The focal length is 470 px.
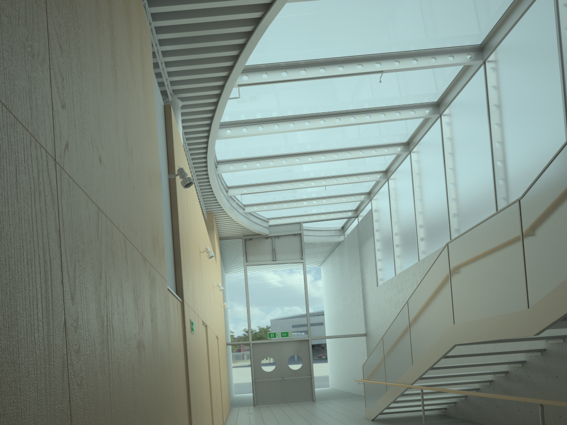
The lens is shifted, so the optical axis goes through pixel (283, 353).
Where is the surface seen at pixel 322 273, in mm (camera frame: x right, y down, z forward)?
(1319, -2708, 15889)

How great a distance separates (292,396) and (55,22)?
1434 cm

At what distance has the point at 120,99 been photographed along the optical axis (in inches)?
103

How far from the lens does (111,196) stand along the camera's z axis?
2269 mm

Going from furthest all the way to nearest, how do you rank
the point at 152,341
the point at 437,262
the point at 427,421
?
the point at 427,421
the point at 437,262
the point at 152,341

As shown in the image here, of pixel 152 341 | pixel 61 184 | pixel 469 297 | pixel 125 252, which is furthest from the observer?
pixel 469 297

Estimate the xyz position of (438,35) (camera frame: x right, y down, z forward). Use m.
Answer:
(2.33, -4.77, 7.06)

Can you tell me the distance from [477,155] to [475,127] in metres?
0.48

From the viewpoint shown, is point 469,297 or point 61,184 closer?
point 61,184

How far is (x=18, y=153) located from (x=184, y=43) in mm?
5451

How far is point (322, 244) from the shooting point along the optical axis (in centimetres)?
1592

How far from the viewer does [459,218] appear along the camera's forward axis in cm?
877

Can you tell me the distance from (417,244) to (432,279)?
4939 mm

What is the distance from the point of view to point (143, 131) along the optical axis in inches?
128

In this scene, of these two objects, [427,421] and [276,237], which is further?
[276,237]

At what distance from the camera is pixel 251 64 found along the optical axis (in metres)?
7.10

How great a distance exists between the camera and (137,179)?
9.61 ft

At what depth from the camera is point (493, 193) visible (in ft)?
24.8

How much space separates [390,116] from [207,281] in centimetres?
482

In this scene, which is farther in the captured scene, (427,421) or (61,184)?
(427,421)

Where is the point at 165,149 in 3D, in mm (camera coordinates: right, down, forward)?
(-1200, -2074, 4777)

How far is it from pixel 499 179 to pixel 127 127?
644cm

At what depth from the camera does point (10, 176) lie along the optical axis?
126 centimetres
